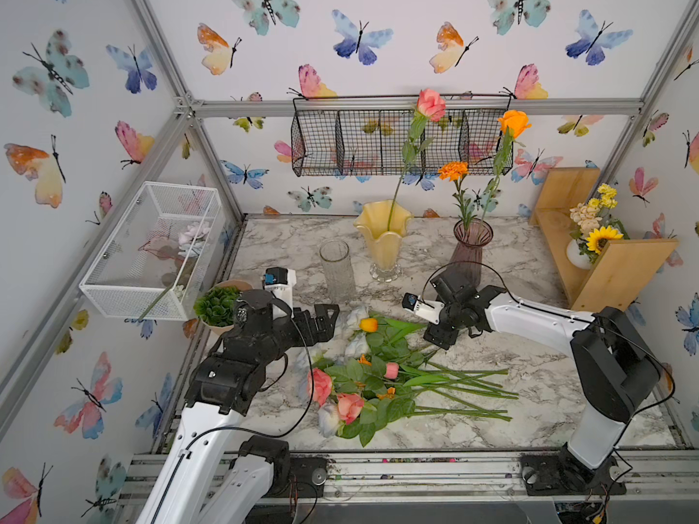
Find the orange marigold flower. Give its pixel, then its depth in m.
(453, 170), 0.843 m
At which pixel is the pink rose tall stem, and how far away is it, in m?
(432, 106), 0.812 m
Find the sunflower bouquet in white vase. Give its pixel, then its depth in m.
(592, 232), 0.837 m
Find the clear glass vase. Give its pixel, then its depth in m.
(335, 253), 0.951 m
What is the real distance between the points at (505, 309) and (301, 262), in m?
0.692
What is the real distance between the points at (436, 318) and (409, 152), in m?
0.400
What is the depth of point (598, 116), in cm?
99.9
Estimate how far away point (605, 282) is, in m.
0.866
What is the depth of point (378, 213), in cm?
97.0
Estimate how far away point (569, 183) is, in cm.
108.0
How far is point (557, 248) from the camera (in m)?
1.050
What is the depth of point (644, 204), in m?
0.986
